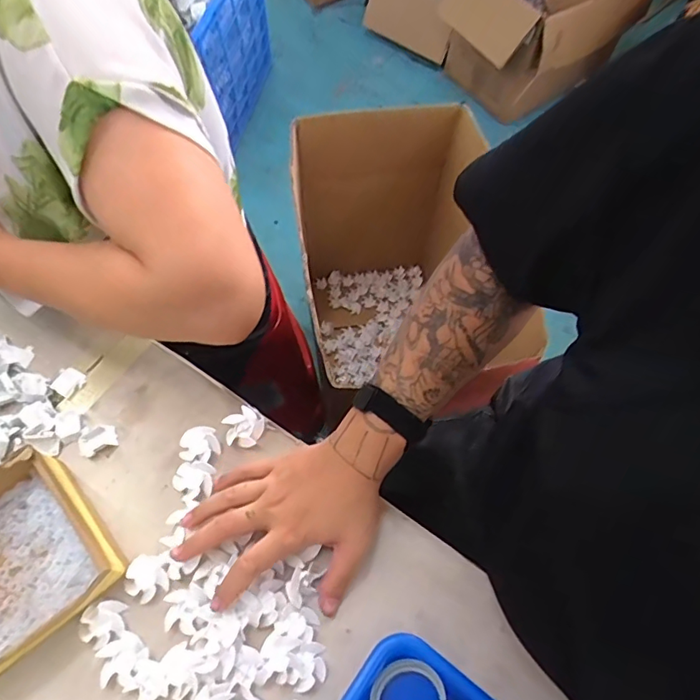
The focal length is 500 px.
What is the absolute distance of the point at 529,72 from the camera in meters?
1.90

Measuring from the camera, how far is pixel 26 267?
400 millimetres

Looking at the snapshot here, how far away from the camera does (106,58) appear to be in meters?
0.35

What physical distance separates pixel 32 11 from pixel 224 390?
0.33m

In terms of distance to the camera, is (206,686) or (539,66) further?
(539,66)

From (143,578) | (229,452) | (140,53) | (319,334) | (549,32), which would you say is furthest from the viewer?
(549,32)

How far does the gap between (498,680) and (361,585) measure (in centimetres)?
14.0

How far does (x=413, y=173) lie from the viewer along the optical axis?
1208 mm

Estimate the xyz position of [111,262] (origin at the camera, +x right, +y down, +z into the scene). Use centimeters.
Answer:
(-17.5, -6.3, 37.2)

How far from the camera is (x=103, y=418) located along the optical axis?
50.5cm

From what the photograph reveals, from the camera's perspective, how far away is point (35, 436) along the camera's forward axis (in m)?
0.48

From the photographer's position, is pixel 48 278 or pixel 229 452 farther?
pixel 229 452

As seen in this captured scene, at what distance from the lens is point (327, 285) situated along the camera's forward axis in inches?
60.82

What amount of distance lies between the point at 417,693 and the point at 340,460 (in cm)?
20.2

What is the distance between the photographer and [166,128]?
0.37m

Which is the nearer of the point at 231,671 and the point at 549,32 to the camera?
the point at 231,671

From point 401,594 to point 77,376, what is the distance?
39.2 cm

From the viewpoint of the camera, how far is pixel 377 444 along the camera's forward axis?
1.392 ft

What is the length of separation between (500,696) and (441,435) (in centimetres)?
26.1

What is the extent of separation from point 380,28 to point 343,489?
2383 millimetres

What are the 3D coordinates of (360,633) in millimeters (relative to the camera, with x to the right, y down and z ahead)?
(10, 248, 421)

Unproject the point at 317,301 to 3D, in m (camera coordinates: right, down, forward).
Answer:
(-0.095, -0.143, 1.495)

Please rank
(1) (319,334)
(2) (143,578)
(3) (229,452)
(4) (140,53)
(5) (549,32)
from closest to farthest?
(4) (140,53) < (2) (143,578) < (3) (229,452) < (1) (319,334) < (5) (549,32)
